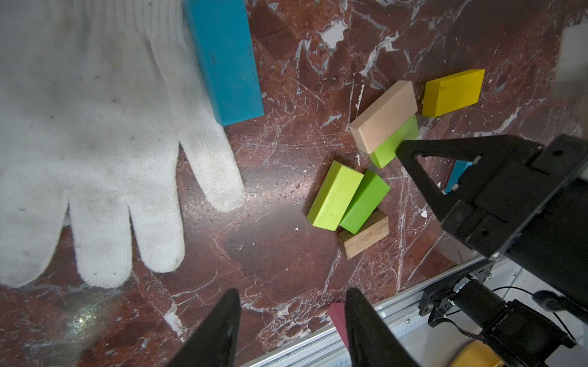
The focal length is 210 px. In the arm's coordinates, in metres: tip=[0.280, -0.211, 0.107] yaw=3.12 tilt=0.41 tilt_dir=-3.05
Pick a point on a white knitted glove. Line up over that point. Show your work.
White knitted glove: at (103, 92)
Going straight down, the gripper lands at: (248, 201)
Offset right in the image ~ -0.072 m
Offset up in the image ~ 0.081 m
Image right, in the arm's axes = (cos(yaw), sin(yaw)) = (cos(3.12), sin(3.12)) = (-1.000, 0.022)
Image up, in the arm's axes = (-sin(yaw), cos(yaw)) = (-0.022, -1.000)
Move = offset right * image right + offset up * image up = -0.072 * (-1.000, 0.022) + 0.081 * (-0.022, -1.000) = (0.070, -0.083) m
New position = tip + move = (0.280, -0.211) + (0.070, -0.083) = (0.350, -0.294) m
Length of the move = sqrt(0.070**2 + (-0.083)**2) = 0.109 m
Lined up already (within 0.02 m)? 0.109 >= 0.02, so no
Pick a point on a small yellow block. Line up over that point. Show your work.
Small yellow block: at (452, 92)
Going straight down, the gripper lands at: (248, 201)
Offset right in the image ~ 0.196 m
Offset up in the image ~ 0.077 m
Image right, in the arm's axes = (cos(yaw), sin(yaw)) = (cos(3.12), sin(3.12)) = (-1.000, 0.022)
Image up, in the arm's axes = (-sin(yaw), cos(yaw)) = (-0.022, -1.000)
Move = offset right * image right + offset up * image up = 0.196 * (-1.000, 0.022) + 0.077 * (-0.022, -1.000) = (-0.198, -0.073) m
New position = tip + move = (0.280, -0.211) + (-0.198, -0.073) = (0.082, -0.284) m
Length of the move = sqrt((-0.198)**2 + (-0.073)**2) = 0.211 m
Lined up already (within 0.02 m)? 0.211 >= 0.02, so no
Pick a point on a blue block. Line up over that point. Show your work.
Blue block: at (217, 19)
Going straight down, the gripper lands at: (248, 201)
Offset right in the image ~ -0.009 m
Offset up in the image ~ 0.114 m
Image right, in the arm's axes = (cos(yaw), sin(yaw)) = (cos(3.12), sin(3.12)) = (-1.000, 0.022)
Image up, in the arm's axes = (-sin(yaw), cos(yaw)) = (-0.022, -1.000)
Move = offset right * image right + offset up * image up = -0.009 * (-1.000, 0.022) + 0.114 * (-0.022, -1.000) = (0.006, -0.114) m
New position = tip + move = (0.280, -0.211) + (0.006, -0.114) = (0.286, -0.325) m
Length of the move = sqrt(0.006**2 + (-0.114)**2) = 0.114 m
Lined up already (within 0.02 m)? 0.114 >= 0.02, so no
